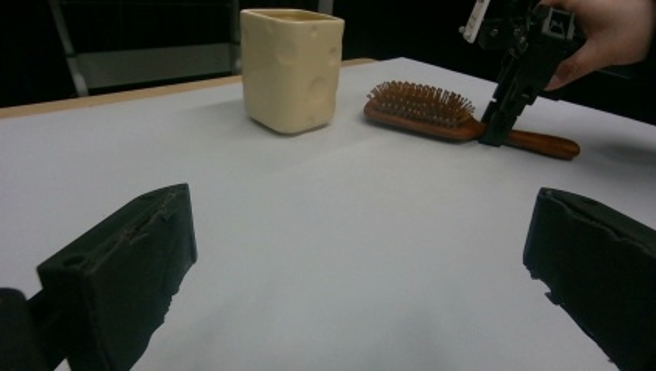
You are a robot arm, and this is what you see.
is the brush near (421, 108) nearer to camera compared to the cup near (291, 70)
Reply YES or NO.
NO.
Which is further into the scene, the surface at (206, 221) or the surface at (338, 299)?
The surface at (206, 221).
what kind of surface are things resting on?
a plain white tabletop
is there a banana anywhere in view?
no, there's no banana in view.
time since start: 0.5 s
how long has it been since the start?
it's been 0.5 s since the start.
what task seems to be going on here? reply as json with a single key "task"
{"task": "gripping a hairbrush by its handle"}
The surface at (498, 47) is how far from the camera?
12.8 in.
